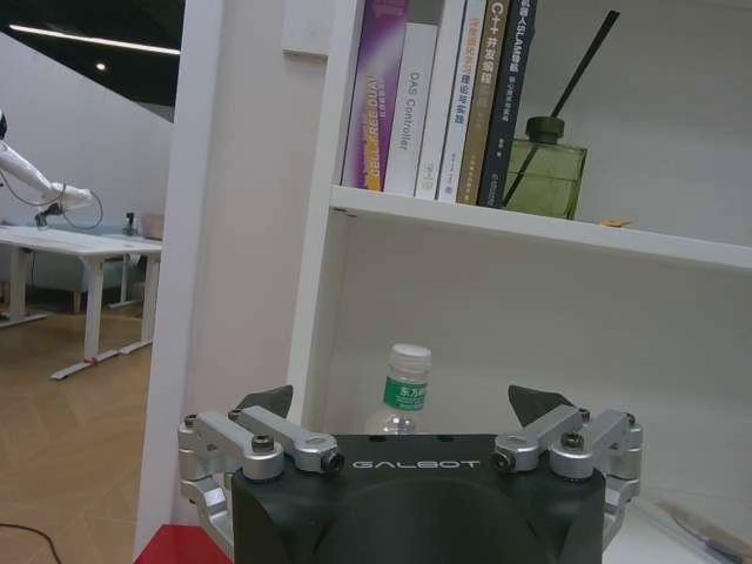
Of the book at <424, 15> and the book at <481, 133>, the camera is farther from the book at <424, 15>.
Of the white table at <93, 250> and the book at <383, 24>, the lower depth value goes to the book.
